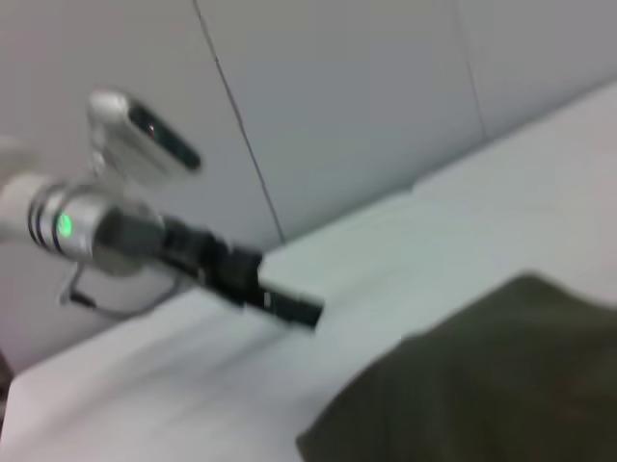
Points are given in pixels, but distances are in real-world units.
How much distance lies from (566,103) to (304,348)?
0.742 meters

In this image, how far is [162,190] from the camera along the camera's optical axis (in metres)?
0.792

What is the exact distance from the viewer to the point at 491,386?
0.381 metres

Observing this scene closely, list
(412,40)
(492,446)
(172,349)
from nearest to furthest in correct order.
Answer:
(492,446) → (172,349) → (412,40)

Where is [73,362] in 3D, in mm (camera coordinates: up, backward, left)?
(-152, -685, 279)

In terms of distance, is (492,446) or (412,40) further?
(412,40)

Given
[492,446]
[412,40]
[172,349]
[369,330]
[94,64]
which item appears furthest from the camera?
[412,40]

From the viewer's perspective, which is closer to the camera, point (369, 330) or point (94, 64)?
point (369, 330)

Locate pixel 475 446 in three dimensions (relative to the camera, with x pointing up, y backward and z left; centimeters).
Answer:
(-12.2, -33.6, -9.2)

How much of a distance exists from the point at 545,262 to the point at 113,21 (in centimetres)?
58.3

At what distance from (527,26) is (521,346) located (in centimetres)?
72.0

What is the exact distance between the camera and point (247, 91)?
814mm

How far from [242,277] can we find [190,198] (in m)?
0.348

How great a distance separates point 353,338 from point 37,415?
1.083 ft

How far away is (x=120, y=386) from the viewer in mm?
585

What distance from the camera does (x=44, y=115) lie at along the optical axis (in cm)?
72.6

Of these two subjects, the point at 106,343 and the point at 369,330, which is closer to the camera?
the point at 369,330

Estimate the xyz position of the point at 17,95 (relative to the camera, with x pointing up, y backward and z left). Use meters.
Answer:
(0.165, -0.713, 0.358)

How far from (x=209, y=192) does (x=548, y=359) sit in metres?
0.541

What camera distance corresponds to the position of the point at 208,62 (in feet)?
2.586

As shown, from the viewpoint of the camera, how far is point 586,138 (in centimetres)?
80.8

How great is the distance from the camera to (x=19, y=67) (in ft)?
2.328

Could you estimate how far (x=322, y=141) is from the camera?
0.867 metres
